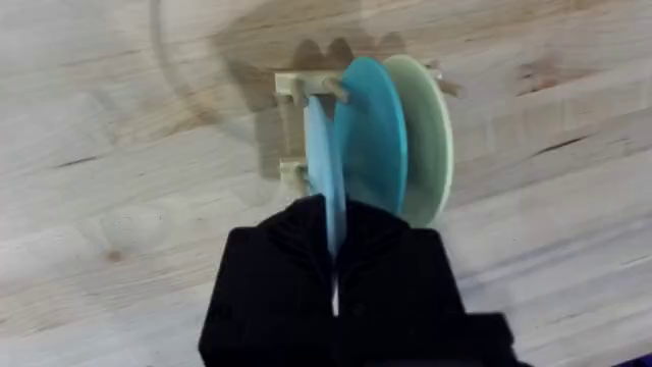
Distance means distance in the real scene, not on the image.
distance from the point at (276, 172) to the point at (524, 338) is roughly 14.3 in
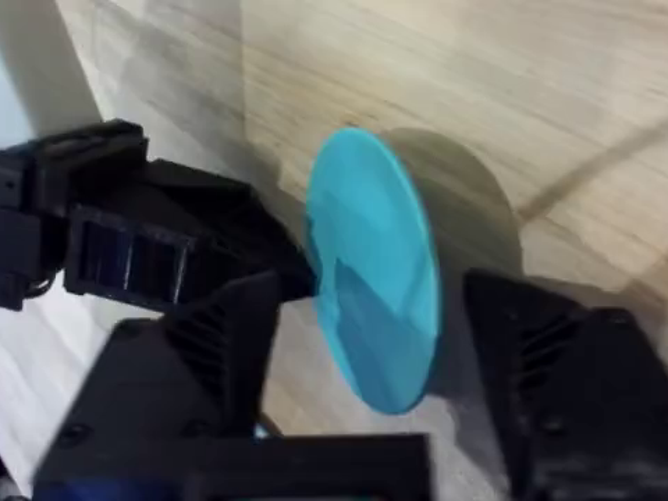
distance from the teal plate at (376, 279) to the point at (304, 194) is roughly 3.3 in
